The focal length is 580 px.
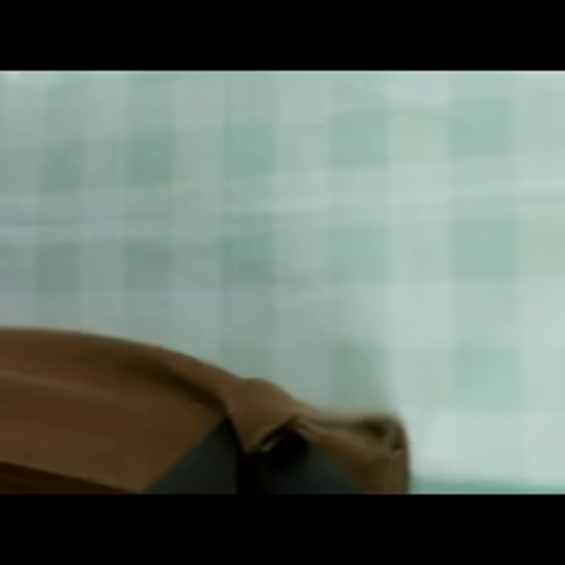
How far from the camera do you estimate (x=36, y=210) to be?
473mm

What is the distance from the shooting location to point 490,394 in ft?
1.173

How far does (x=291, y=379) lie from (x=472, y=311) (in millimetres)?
126

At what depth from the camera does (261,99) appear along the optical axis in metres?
0.424

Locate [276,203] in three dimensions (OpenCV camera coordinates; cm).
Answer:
(2.2, -8.0, 41.5)

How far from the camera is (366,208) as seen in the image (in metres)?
0.396

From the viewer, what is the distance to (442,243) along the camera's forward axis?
38.0 centimetres

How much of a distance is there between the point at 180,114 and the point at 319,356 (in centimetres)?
21.3

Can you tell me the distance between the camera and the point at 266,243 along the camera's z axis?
0.412 m

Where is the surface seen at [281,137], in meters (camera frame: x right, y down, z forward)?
(0.026, -0.128, 0.418)

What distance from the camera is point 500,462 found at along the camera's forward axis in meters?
0.350

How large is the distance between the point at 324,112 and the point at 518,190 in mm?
141

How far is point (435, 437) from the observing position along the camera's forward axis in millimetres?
364

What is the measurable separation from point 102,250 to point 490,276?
28.2cm

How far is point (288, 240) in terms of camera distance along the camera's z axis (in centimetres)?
40.8

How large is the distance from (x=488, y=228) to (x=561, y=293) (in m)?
0.059

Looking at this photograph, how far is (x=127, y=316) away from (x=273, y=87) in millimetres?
202

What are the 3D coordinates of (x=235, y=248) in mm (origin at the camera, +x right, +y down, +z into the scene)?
(-7, -47, 419)
